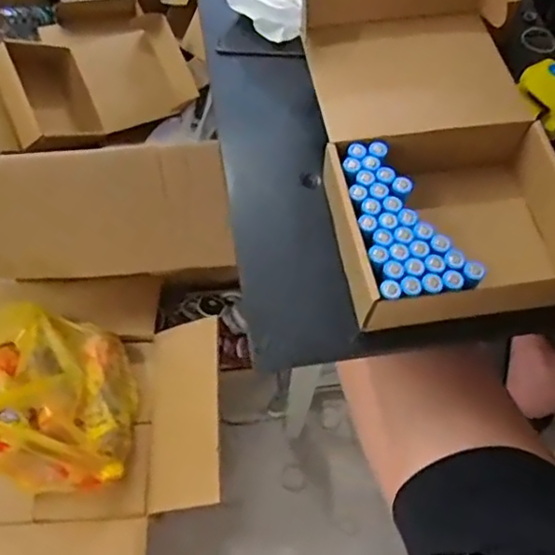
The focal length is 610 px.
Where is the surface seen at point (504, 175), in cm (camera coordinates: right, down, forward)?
(18.1, -8.2, 49.0)

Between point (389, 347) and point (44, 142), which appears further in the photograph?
point (44, 142)

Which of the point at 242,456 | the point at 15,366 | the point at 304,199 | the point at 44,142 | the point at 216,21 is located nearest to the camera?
the point at 304,199

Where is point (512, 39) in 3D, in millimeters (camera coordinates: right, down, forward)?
(221, -224, 565)

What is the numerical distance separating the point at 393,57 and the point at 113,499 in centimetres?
74.4

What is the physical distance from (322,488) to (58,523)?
16.80 inches

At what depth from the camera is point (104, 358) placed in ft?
3.170

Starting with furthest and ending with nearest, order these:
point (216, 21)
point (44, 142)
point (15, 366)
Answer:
1. point (15, 366)
2. point (44, 142)
3. point (216, 21)

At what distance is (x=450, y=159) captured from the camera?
1.578ft

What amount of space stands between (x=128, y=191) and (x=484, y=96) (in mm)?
517

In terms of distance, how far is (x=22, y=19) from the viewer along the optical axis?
1.015 meters

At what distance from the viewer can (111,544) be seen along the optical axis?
0.900m

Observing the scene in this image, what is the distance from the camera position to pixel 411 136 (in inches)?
18.15

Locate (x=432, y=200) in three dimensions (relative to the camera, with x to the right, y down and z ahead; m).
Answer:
(0.125, -0.064, 0.497)

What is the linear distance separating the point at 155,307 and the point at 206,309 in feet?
0.397

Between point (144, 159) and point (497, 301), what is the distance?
0.540 m

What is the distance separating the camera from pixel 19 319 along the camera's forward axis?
96.0cm

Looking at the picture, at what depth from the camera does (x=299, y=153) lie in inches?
20.12

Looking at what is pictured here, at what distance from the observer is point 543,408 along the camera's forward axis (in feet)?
3.250

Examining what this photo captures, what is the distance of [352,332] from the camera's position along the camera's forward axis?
0.442 meters

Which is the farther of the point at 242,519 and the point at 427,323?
the point at 242,519

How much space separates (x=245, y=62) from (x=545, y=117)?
266 millimetres

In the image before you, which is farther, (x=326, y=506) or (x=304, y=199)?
(x=326, y=506)
